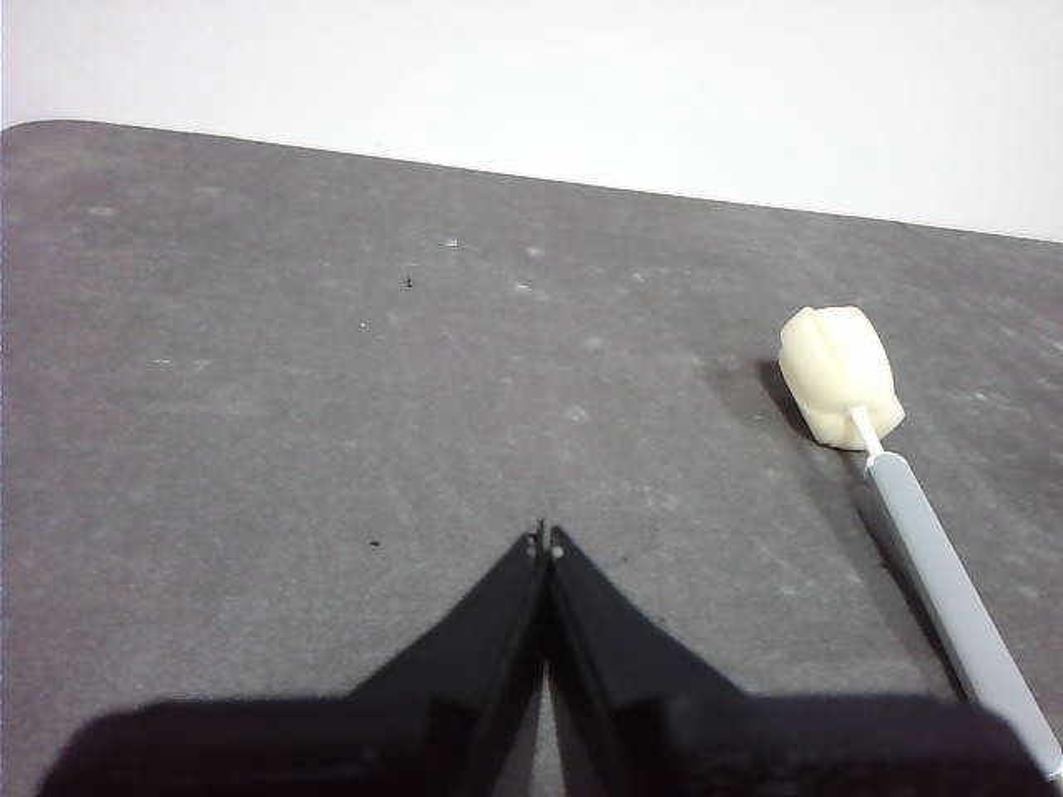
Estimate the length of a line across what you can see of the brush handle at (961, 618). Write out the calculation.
Real span ~ 2.0 cm
Opposite edges: (937, 631), (984, 606)
Span in pixels = sqrt((984 - 937)**2 + (631 - 606)**2) = 53 px
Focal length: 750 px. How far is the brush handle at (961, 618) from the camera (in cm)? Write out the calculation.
Distance = focal length * real span / span in pixels = 750 * 2.0 / 53 = 28.3 cm
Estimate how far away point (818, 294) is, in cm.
59.0
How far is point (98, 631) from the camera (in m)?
0.24
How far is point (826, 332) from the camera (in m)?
0.39
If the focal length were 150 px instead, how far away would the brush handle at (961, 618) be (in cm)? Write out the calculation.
Distance = focal length * real span / span in pixels = 150 * 2.0 / 53 = 5.7 cm
